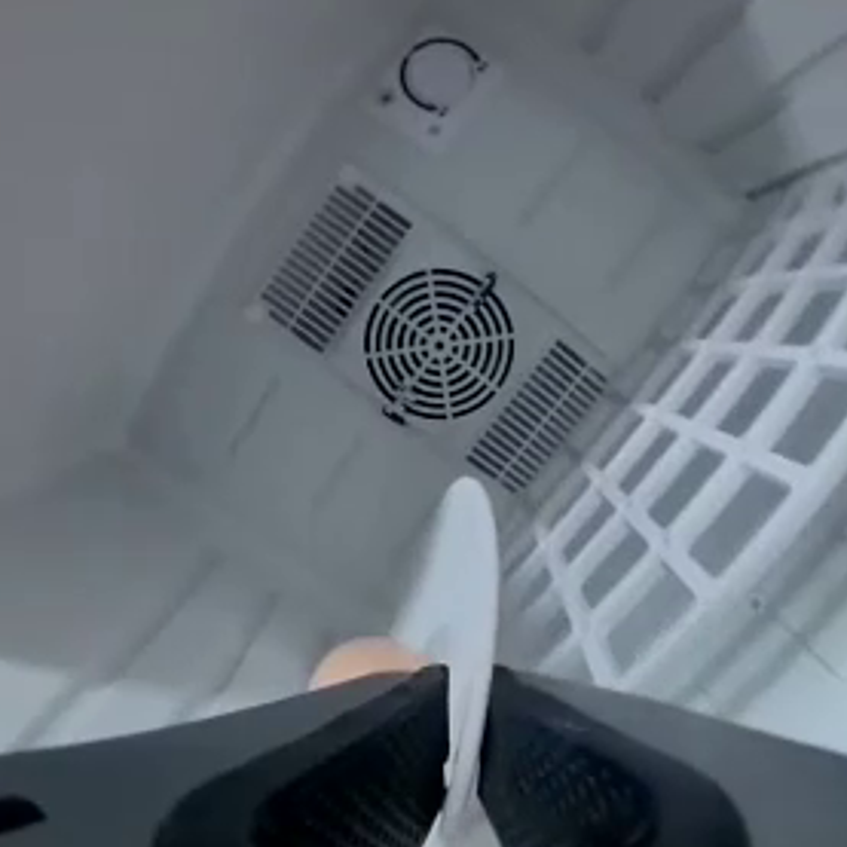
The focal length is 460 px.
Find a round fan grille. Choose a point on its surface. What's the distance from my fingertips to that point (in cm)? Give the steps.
Where the fingertips would meet: at (436, 659), depth ≈ 10.7 cm
Round fan grille: at (441, 328), depth ≈ 24.2 cm
Ahead = object depth - fingertip depth = 24.2 - 10.7 = 13.5 cm
Right of the fingertips ≈ -0.5 cm
Down from the fingertips ≈ -11.4 cm
Total distance = sqrt(ahead^2 + right^2 + down^2) = sqrt(13.5^2 + (-0.5)^2 + (-11.4)^2) = 17.7 cm
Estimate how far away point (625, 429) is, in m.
0.195
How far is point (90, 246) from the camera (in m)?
0.144
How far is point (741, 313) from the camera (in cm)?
16.4
